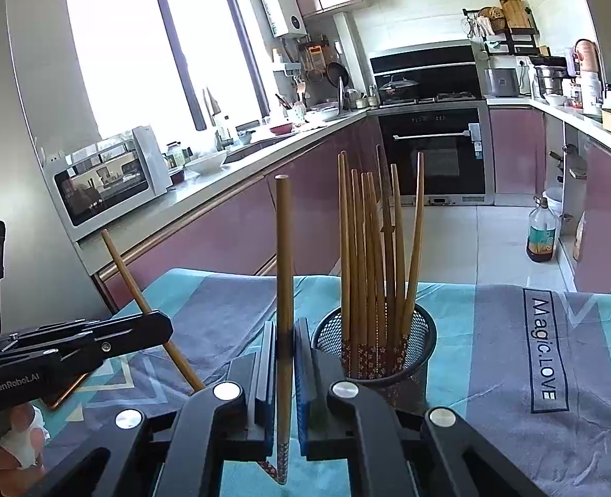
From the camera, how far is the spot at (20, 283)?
Approximately 0.36 m

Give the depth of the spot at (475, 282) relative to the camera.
Approximately 1.33 m

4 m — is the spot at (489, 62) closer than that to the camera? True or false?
True

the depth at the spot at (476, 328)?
Approximately 0.28 m

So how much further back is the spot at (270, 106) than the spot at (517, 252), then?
Approximately 0.68 m

